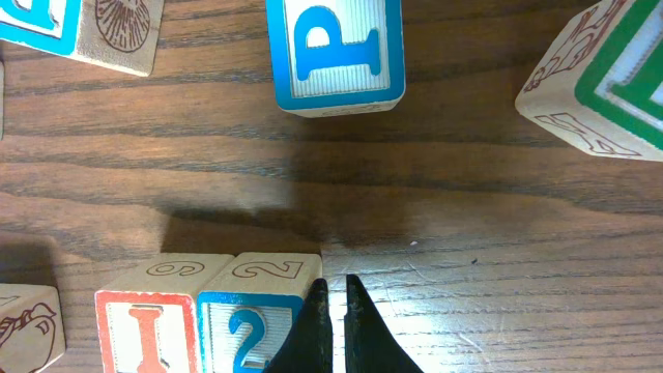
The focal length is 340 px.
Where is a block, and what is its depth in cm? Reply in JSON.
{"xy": [335, 36], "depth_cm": 7.4}
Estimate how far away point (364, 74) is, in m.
0.075
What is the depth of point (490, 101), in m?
0.101
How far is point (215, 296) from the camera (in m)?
0.087
